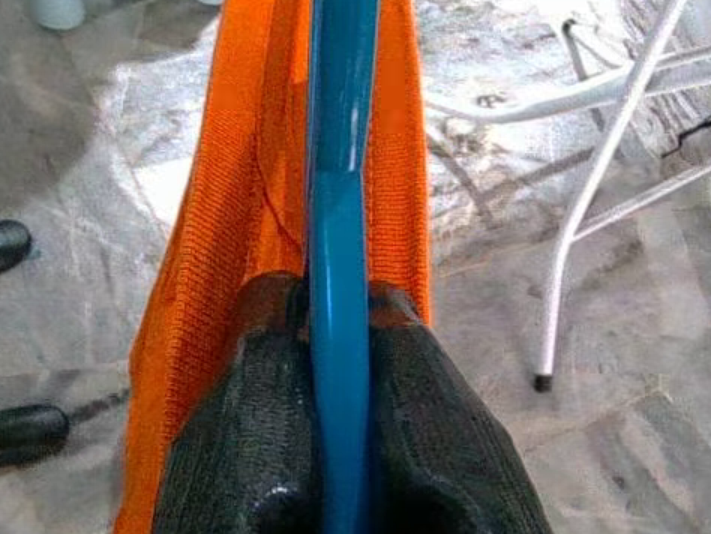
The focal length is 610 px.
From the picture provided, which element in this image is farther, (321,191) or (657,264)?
(657,264)

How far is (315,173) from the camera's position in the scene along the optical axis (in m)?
0.079

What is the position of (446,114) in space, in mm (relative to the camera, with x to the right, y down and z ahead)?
(161, -274, 1135)

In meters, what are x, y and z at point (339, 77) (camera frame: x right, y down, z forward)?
(-0.002, -0.025, 0.081)

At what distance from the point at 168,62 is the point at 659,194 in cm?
82.4

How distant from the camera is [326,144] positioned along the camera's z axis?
3.15 inches

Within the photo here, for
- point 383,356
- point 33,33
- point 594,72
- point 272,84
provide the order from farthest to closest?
point 594,72 → point 33,33 → point 272,84 → point 383,356

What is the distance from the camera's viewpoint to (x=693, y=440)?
1054 millimetres

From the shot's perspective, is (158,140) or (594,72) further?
(594,72)

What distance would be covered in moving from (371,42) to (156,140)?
3.013 ft

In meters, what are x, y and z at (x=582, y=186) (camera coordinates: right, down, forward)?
(0.313, -0.111, 0.881)

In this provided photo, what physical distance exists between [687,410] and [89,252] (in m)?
1.000

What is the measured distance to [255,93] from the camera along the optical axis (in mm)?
127

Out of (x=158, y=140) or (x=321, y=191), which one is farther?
(x=158, y=140)

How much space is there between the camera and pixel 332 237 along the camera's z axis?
0.075 meters

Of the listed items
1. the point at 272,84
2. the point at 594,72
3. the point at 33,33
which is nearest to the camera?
the point at 272,84

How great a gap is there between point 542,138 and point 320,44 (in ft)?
3.863

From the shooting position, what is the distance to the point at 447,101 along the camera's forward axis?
3.411 ft

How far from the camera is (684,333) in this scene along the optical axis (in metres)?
1.125

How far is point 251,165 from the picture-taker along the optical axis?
12.0 centimetres

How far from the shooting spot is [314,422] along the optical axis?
0.063m

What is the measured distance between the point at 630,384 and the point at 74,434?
872 mm

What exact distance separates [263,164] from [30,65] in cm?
96.7
